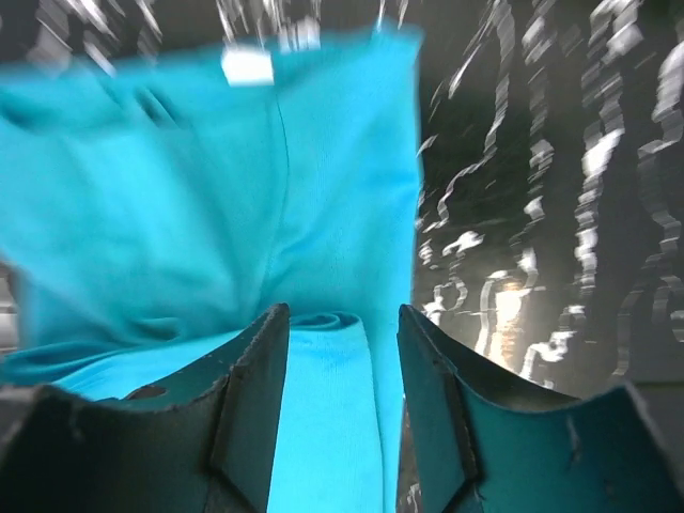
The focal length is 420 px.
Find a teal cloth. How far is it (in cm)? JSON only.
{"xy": [176, 202], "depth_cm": 23.3}
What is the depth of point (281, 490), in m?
0.25
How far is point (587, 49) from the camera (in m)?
0.26
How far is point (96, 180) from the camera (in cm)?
23.2
